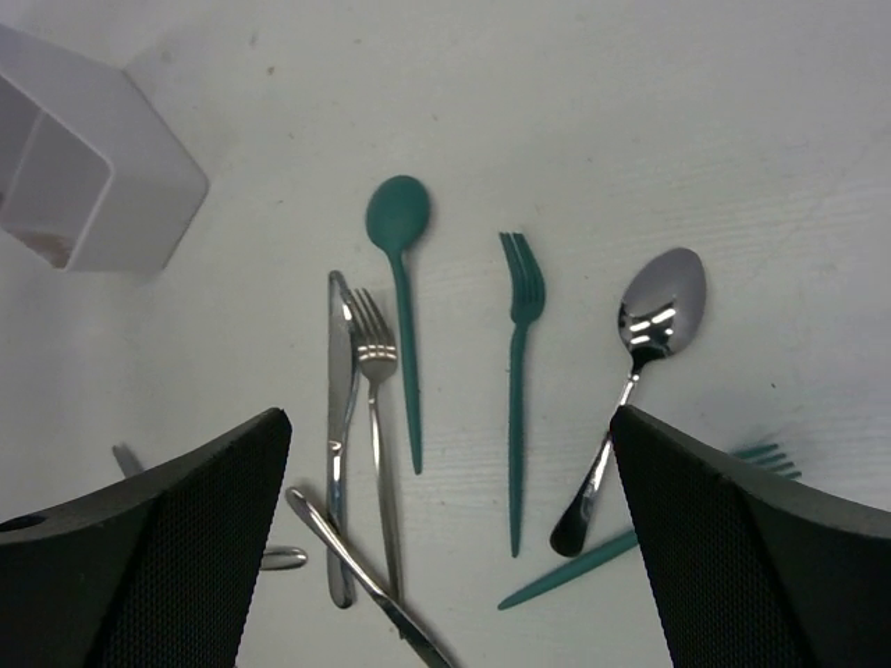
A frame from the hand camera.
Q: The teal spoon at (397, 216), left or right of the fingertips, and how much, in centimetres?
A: Best guess: 3.3 cm to the left.
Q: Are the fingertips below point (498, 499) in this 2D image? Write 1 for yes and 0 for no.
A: 0.
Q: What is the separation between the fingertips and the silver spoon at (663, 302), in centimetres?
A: About 15.2 cm.
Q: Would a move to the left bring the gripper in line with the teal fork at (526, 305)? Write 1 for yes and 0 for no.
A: 0
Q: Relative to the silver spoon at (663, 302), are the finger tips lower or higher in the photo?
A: The finger tips are lower in the photo.
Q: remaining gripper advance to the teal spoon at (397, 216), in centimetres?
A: The teal spoon at (397, 216) is 17.6 cm ahead.
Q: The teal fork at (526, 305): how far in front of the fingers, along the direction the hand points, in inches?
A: About 4.5 in, forward only.
